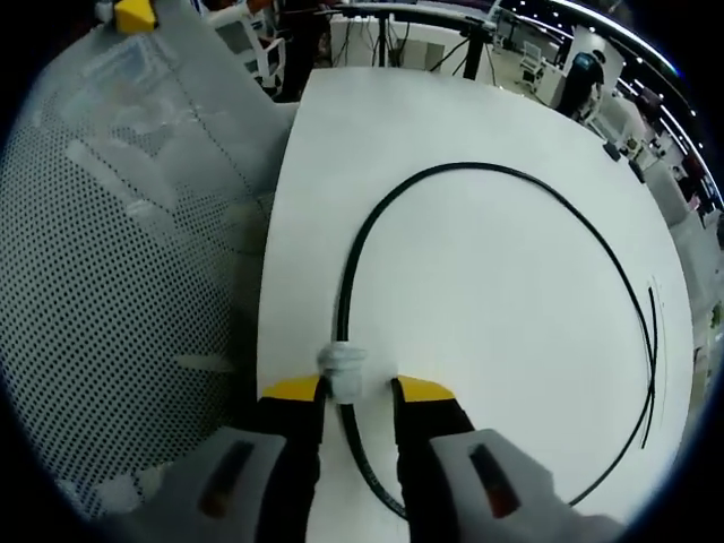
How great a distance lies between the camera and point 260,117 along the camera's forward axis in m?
0.20

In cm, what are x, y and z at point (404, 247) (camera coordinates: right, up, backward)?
(2.8, 1.8, -15.6)

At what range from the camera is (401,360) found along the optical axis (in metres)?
0.13

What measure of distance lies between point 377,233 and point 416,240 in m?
0.03

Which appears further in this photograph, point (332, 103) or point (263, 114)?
point (332, 103)

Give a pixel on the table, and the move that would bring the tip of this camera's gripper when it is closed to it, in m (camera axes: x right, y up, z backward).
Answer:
(475,317), offset (0.068, 0.035, -0.013)

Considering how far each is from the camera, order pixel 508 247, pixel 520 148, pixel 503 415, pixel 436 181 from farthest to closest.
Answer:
pixel 520 148, pixel 436 181, pixel 508 247, pixel 503 415

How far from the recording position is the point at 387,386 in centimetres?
12.1

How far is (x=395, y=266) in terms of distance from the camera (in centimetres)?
15.0

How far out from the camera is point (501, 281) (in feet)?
0.49

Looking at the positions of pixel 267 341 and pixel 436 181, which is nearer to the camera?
pixel 267 341

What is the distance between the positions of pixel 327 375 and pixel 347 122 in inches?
9.27

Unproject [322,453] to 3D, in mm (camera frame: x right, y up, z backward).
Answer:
(-22, -98, -103)

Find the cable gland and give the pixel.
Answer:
(343, 367)

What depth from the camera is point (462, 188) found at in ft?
0.60

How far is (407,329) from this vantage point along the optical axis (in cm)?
13.4

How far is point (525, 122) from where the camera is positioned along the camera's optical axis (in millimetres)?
269

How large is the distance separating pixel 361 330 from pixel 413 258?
2.27 inches

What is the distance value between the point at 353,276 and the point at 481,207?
0.12m
